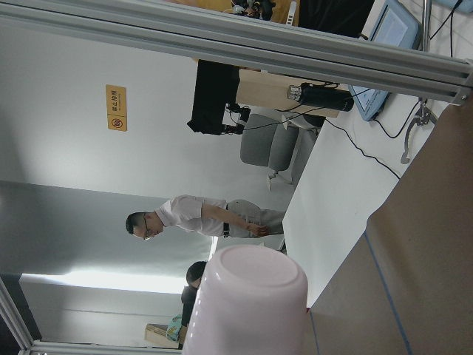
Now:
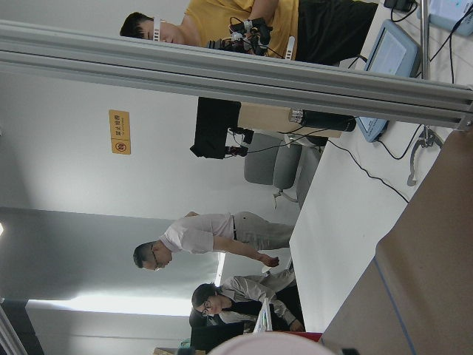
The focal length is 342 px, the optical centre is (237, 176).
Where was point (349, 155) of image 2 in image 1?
[345, 134]
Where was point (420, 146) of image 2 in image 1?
[416, 124]
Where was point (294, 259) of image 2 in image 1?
[286, 236]
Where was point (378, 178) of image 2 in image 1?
[372, 157]
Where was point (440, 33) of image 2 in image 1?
[441, 11]
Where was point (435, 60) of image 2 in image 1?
[435, 38]
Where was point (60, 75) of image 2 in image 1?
[59, 30]
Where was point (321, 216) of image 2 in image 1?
[315, 195]
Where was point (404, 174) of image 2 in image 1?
[398, 152]
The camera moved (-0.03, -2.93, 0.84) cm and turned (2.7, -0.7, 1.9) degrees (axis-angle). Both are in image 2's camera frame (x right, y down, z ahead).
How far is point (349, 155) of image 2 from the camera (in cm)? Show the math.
Match in image 1: (345, 134)
Lens distortion: small
With the camera's turn undone = (345, 134) rotated by (-2.7, 0.7, -1.9) degrees = (348, 147)
Disparity in y = 147 − 155 = -8 px, too small to triangulate
Depth ≈ 120.5 cm
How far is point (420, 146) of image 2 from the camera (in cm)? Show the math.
Match in image 1: (416, 124)
Lens distortion: small
With the camera's turn undone = (416, 124) rotated by (-2.7, 0.7, -1.9) degrees = (419, 134)
Disparity in y = 134 − 146 = -12 px
Pixels from centre = 134 − 176 = -42 px
Depth = (focal length × move down − pixels from centre × move ahead) ÷ disparity = (342 × (-2.93) − (-42) × 0.84) ÷ (-12) = (-1002.06 − (-35.28)) ÷ (-12) = -966.78 ÷ (-12) = 80.6 cm
